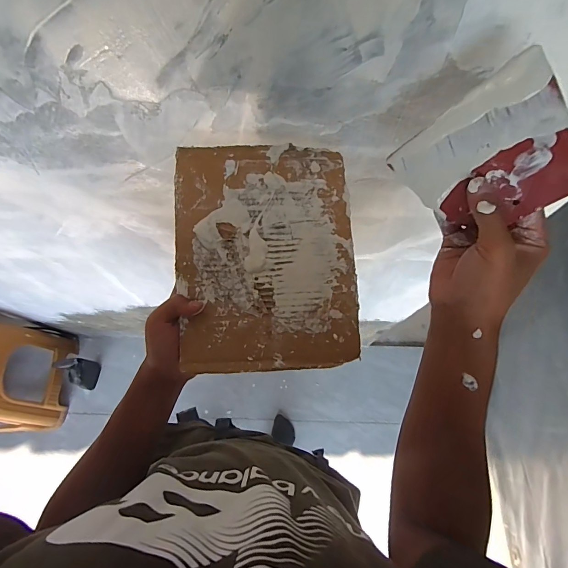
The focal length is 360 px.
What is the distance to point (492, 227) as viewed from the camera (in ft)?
0.951

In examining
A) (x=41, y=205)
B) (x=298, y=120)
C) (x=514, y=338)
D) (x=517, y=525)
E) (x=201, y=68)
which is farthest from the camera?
(x=517, y=525)

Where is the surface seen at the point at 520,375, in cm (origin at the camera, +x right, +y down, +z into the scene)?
(66.8, 25.7, 110.2)

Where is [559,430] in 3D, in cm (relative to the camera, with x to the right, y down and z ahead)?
(67.3, 35.9, 96.9)

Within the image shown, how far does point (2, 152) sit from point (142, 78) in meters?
0.247

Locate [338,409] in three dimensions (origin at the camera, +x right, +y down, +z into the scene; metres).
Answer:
(0.199, 0.476, 1.431)

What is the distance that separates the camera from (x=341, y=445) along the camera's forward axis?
1.394 metres

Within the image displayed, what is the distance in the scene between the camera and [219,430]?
0.570m

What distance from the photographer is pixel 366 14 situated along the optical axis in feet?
0.968

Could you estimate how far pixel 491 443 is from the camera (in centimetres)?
128.5

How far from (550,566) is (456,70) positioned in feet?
4.298

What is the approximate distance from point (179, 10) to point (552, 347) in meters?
1.049

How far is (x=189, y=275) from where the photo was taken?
1.219 feet

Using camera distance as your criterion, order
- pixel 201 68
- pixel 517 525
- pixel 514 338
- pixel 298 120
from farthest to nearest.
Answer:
pixel 517 525 > pixel 514 338 > pixel 298 120 > pixel 201 68

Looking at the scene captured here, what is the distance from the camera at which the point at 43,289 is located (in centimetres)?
96.7

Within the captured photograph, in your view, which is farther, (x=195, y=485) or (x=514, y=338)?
(x=514, y=338)

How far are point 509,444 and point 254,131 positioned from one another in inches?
50.28

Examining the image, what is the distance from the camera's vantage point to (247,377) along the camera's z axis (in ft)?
4.727

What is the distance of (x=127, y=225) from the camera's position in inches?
24.18

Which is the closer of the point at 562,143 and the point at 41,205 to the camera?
the point at 562,143

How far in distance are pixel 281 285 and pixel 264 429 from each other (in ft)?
3.876

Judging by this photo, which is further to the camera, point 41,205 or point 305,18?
point 41,205

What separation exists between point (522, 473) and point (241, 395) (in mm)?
922
